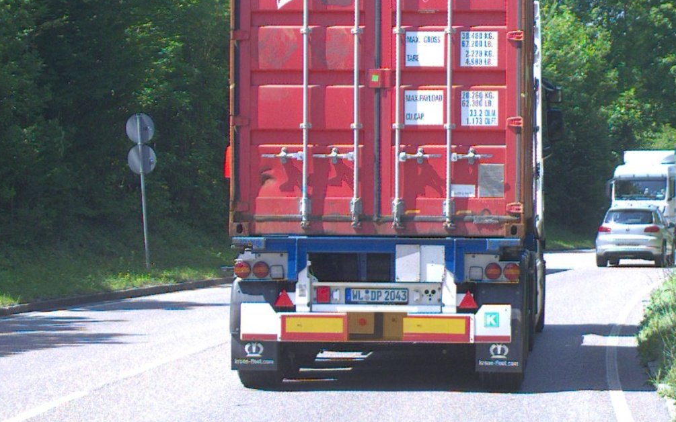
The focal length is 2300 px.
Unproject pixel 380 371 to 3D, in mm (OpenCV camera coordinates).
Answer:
(344, 1304, 18828)

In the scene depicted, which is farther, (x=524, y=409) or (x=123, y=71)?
(x=123, y=71)

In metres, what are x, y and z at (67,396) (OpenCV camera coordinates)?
(-1.94, 1.32, 16.57)

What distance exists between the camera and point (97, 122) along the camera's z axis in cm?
5347

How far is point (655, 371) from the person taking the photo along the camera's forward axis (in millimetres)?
19195

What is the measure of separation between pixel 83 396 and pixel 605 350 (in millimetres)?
6365

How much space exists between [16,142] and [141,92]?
1029 cm

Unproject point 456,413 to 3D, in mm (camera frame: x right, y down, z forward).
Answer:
(794, 1356, 15456)

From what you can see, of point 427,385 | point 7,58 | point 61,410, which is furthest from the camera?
point 7,58

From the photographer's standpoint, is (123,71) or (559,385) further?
(123,71)

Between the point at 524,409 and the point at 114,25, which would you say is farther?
the point at 114,25

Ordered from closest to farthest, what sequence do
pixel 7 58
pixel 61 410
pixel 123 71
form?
pixel 61 410, pixel 7 58, pixel 123 71

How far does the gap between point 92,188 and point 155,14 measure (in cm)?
587

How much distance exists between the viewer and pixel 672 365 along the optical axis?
756 inches

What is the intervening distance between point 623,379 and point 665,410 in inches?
104

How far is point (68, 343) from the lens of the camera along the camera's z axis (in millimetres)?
22333

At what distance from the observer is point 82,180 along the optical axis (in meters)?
50.8

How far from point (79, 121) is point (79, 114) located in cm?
25

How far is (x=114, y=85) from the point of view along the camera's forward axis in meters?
54.6

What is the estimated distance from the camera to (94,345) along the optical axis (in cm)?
2234

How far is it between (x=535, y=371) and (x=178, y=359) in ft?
11.6

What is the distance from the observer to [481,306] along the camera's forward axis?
18.1 m

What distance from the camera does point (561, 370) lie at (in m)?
19.1
